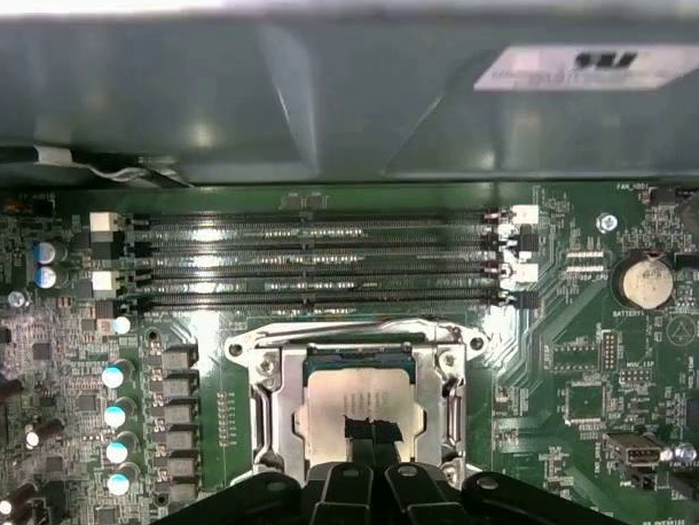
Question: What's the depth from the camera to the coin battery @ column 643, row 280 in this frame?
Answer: 17.8cm

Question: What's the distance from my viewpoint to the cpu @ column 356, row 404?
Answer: 17.3cm

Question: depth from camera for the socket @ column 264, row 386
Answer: 17.6cm

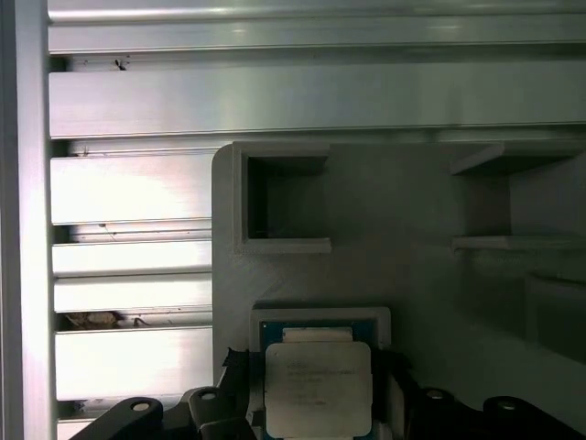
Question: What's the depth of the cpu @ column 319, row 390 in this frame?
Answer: 14.6cm

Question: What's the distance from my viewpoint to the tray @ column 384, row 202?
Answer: 16.1cm

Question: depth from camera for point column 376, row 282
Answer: 16.1cm

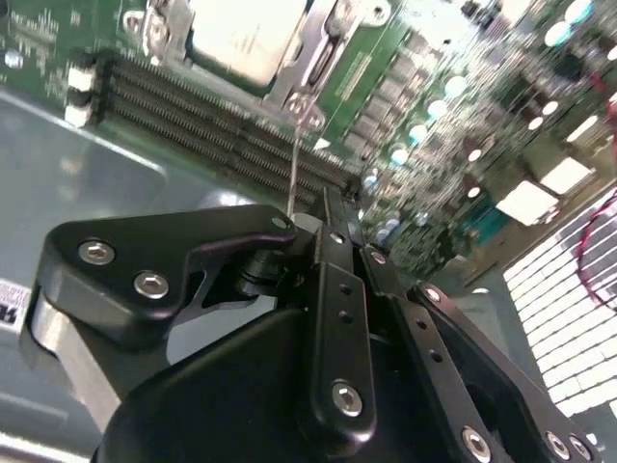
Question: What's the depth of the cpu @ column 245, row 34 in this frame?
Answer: 16.4cm

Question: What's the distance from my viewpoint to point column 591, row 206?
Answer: 16.6cm

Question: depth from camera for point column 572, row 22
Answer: 14.7cm

